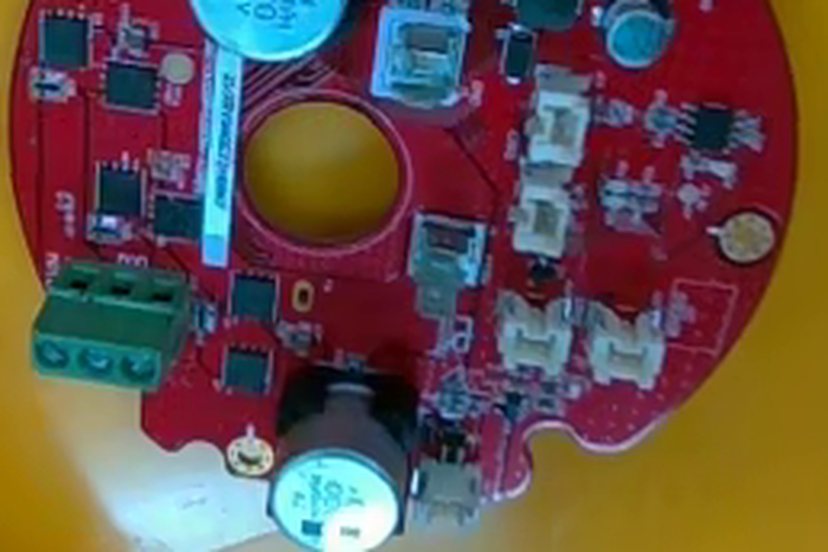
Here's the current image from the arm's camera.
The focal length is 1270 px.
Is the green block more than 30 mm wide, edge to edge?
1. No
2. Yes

1. No

